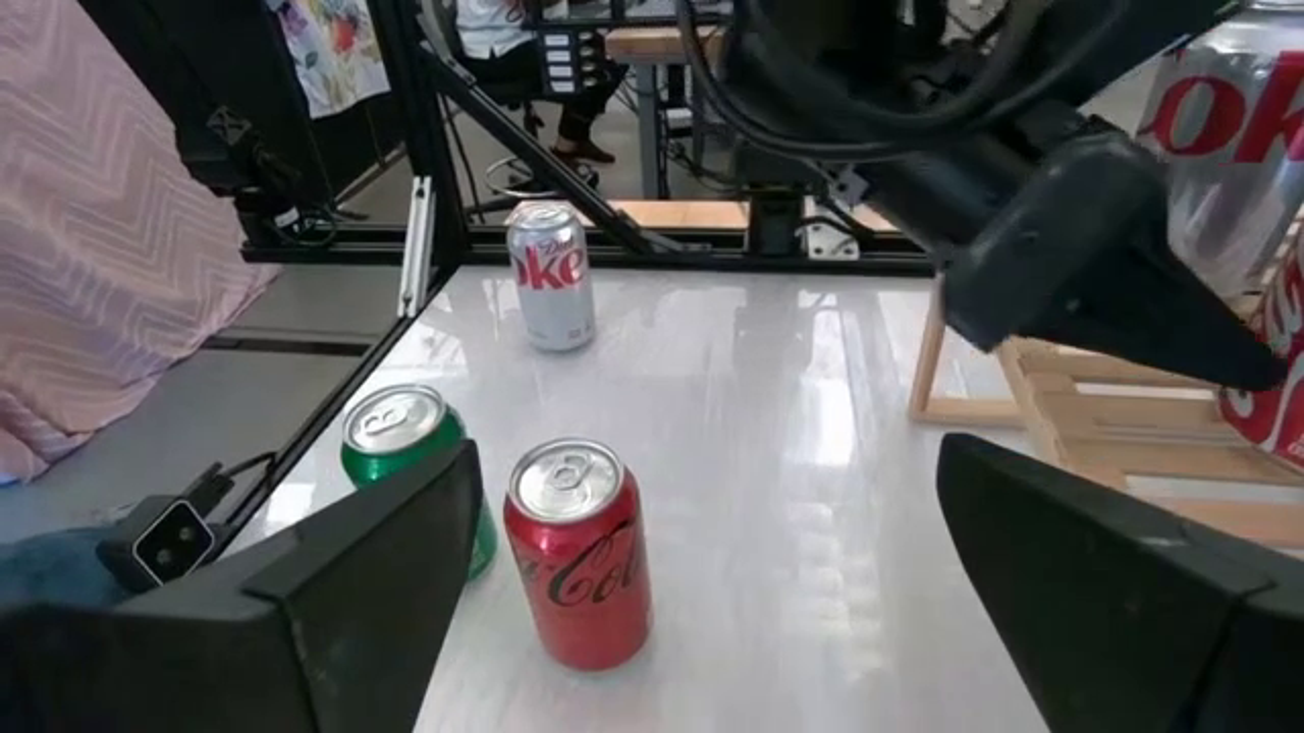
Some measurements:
Were the wrist camera rolled upside down about its lens axis, would the silver can at [1225, 115] show up to the right or left of the green can at [404, 426]?
=> left
Pulled directly away from the camera, would the red can at [573, 516] lead the way ahead of the silver can at [1225, 115]?
=> yes
A helper must lay a rope straight from the camera to one object. Which requires the shortest rope, the silver can at [1225, 115] or the red can at [573, 516]?
=> the silver can
An arm moving in from the image's right side grabs the first object it reaches horizontally. Which is it, the green can at [404, 426] or the silver can at [1225, 115]?
=> the silver can
